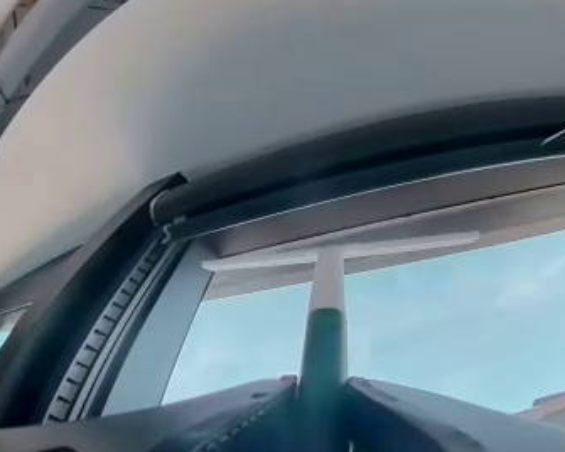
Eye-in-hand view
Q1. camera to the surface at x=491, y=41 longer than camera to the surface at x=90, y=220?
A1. no

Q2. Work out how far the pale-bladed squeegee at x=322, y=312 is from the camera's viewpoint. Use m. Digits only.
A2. 0.117

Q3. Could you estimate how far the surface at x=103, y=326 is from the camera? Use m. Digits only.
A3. 0.177

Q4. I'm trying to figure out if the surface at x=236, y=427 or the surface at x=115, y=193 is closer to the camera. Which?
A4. surface at x=236, y=427

